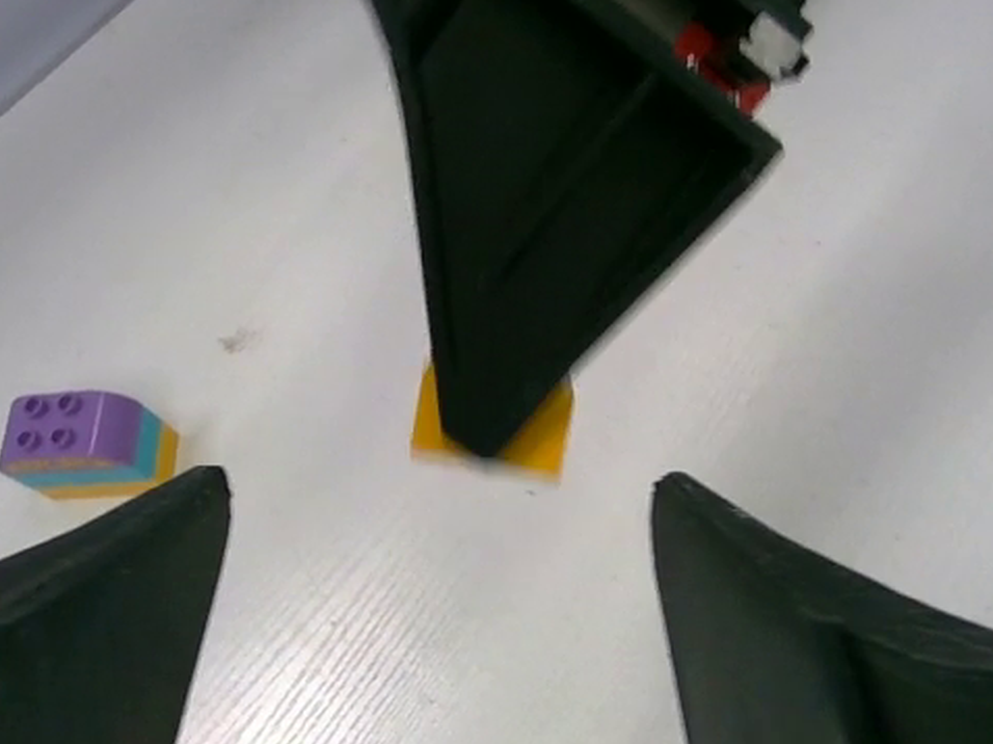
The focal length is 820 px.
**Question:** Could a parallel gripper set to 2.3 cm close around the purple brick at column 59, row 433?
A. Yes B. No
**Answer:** B

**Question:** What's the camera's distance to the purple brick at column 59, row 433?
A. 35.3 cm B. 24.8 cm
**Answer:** A

